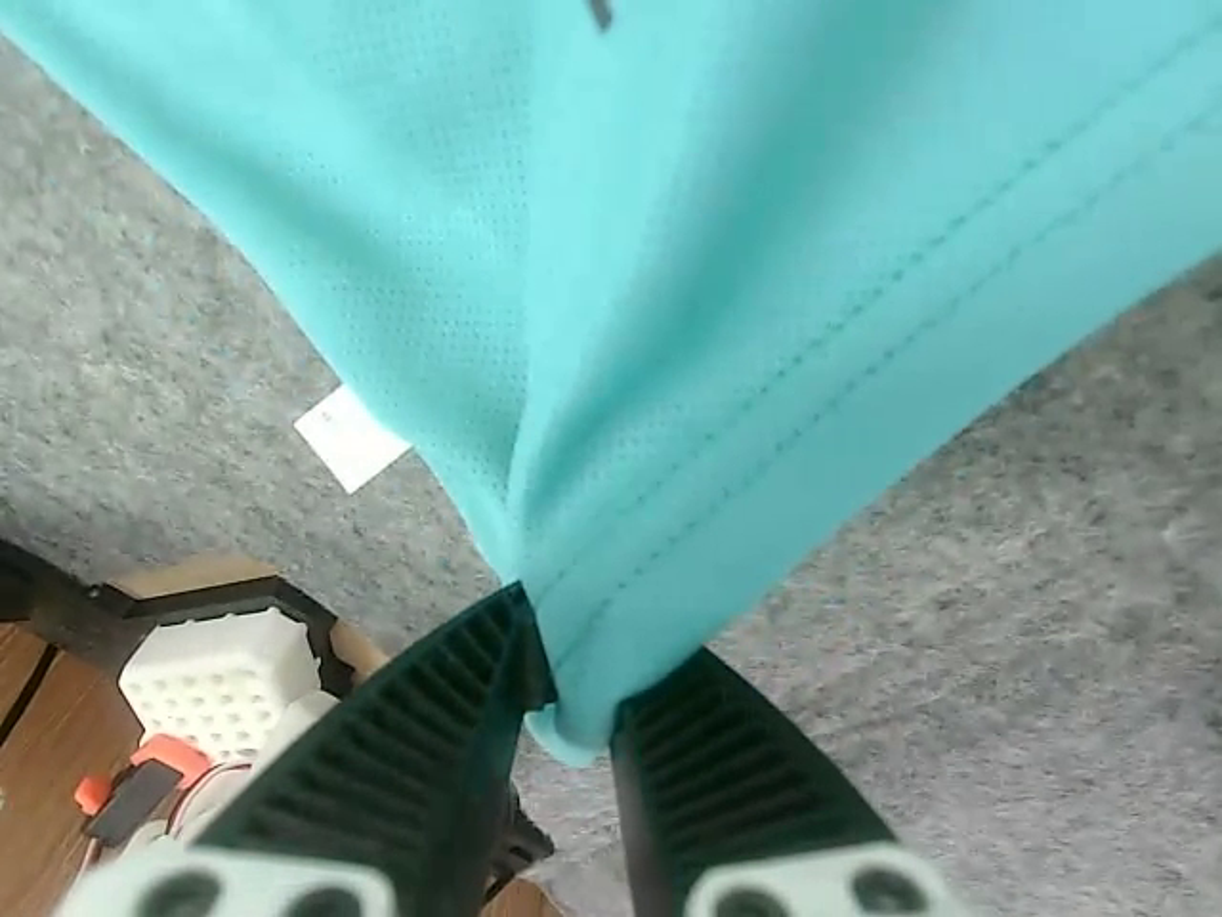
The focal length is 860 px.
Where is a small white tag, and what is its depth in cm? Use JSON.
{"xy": [350, 440], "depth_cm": 16.7}
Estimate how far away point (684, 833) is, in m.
0.09
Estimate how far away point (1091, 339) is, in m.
0.12
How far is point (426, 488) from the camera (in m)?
0.17
